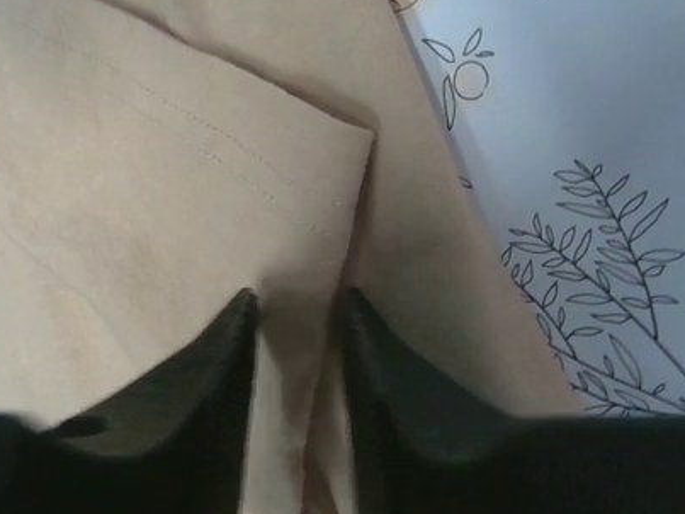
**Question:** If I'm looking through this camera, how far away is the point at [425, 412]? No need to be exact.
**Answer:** about 0.08 metres

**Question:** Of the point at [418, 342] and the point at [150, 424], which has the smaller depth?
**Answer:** the point at [150, 424]

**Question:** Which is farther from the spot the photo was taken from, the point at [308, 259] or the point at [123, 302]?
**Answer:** the point at [123, 302]

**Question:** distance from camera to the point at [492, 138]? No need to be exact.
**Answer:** about 0.14 metres

